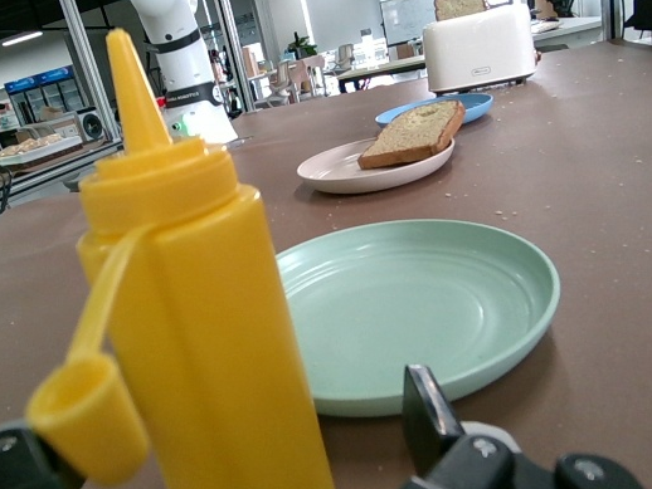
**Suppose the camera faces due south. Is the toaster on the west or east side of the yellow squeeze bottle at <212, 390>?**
West

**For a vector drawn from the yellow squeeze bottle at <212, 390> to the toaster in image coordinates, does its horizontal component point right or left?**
Right

